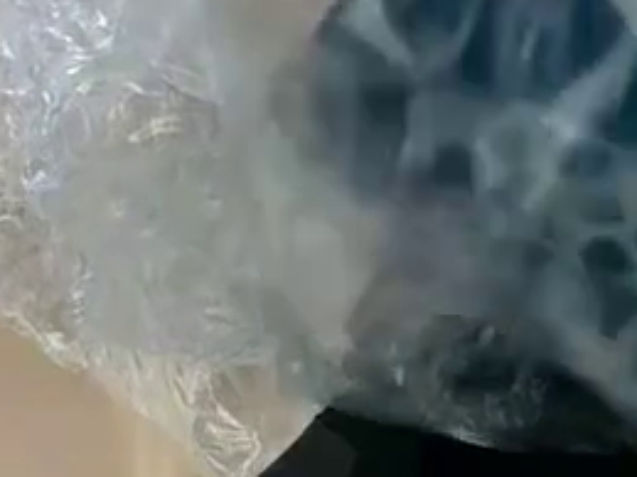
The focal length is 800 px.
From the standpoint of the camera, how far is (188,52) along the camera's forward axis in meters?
0.106

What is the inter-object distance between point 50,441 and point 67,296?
0.023 meters

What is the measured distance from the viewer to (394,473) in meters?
0.065

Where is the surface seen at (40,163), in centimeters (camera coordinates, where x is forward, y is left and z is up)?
(11.0, 3.7, 1.0)

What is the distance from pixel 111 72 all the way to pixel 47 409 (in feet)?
0.161

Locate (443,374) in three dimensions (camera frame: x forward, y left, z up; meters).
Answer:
(0.085, -0.014, -0.015)

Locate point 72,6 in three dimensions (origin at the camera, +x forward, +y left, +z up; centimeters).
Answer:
(10.8, 3.3, 3.1)

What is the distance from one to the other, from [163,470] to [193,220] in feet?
0.126

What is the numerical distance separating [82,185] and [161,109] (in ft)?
0.049

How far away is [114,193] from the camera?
109mm

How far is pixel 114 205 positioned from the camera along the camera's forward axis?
0.357 feet

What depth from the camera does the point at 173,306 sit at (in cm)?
11.0

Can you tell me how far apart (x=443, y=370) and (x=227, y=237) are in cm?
3.5

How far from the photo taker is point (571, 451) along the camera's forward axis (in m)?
0.067

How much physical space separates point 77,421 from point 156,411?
0.47 inches

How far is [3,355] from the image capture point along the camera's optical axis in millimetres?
117

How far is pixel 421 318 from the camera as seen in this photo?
0.094 meters

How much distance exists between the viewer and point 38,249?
112 millimetres
